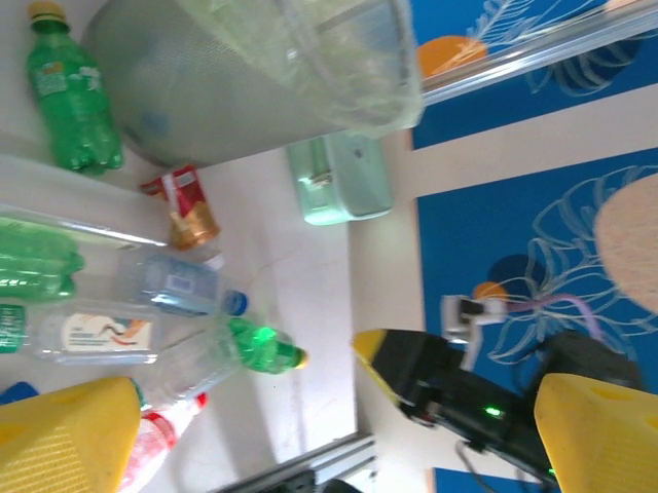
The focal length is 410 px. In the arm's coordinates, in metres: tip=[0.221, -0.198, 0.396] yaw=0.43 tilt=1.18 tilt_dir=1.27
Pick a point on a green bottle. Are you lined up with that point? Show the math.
Green bottle: at (65, 76)
Going straight down, the gripper lands: left of the image
Error right in the image ≈ 0.038 m
Error up in the image ≈ 0.266 m
Image right, in the arm's axes = (cos(yaw), sin(yaw)) = (cos(0.43), sin(0.43)) = (0.909, 0.417)
Image up, in the arm's axes = (-sin(yaw), cos(yaw)) = (-0.417, 0.909)
Move = error right · image right + error up · image up = 0.038 · (0.909, 0.417) + 0.266 · (-0.417, 0.909) = (-0.076, 0.258) m
Target = tip + move = (0.221, -0.198) + (-0.076, 0.258) = (0.145, 0.060) m
Length of the move = √((-0.076)² + 0.258²) = 0.269 m
Lined up (within 0.02 m)? 0.269 ≥ 0.02, so no
